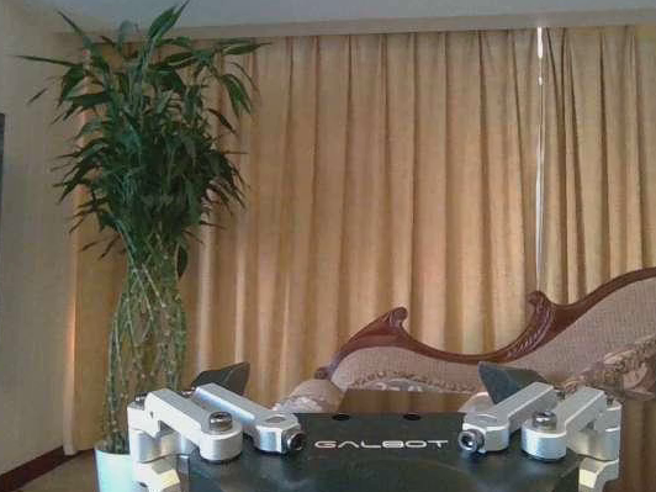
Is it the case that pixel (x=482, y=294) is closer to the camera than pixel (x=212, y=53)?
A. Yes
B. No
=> B. No
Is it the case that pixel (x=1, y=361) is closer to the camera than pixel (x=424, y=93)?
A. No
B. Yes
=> B. Yes
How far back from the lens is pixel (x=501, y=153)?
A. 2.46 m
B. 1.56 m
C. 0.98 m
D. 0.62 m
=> A. 2.46 m
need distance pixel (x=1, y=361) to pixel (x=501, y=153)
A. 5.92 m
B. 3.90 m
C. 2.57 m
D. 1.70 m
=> C. 2.57 m
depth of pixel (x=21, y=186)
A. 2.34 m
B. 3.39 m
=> A. 2.34 m
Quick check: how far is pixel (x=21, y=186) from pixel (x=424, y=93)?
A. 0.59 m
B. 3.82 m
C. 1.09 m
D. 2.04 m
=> D. 2.04 m
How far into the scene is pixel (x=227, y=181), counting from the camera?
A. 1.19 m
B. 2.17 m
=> B. 2.17 m
